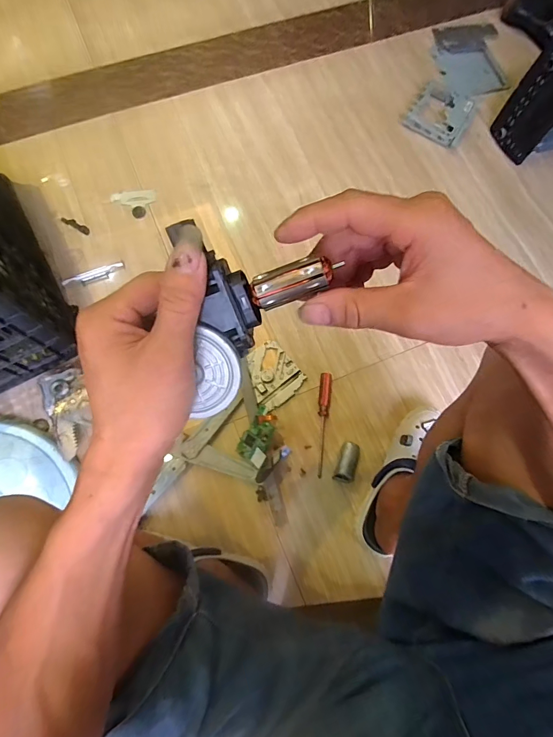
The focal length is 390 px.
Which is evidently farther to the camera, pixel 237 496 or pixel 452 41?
pixel 452 41

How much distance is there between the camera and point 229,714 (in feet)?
0.99

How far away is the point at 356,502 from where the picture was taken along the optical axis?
699mm

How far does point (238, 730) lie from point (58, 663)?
178mm

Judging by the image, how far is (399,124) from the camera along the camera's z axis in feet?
2.90

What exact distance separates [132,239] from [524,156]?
0.87 metres

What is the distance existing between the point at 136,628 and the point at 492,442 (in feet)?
1.10

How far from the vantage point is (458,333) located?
21.1cm

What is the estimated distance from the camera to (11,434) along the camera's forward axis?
67.6 cm

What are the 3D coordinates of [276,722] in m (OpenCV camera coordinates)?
(0.000, 0.297, 0.326)

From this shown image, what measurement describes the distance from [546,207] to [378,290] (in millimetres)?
886

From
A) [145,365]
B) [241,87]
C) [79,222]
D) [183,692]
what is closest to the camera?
[145,365]

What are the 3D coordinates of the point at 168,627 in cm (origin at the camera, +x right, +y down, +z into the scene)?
(-8.5, 20.3, 30.4)

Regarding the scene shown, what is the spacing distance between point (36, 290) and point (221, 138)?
0.53 m

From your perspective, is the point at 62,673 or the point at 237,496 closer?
the point at 62,673

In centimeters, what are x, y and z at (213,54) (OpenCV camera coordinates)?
(-15.3, -75.6, 93.5)

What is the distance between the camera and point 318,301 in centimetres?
22.7

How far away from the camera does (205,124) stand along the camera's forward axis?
0.89 m

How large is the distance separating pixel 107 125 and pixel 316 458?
0.87 meters

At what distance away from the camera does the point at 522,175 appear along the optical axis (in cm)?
86.1

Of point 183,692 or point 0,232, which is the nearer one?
point 183,692

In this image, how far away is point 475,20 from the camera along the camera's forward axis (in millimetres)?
962

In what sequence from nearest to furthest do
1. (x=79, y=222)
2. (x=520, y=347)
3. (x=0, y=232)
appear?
(x=520, y=347)
(x=0, y=232)
(x=79, y=222)
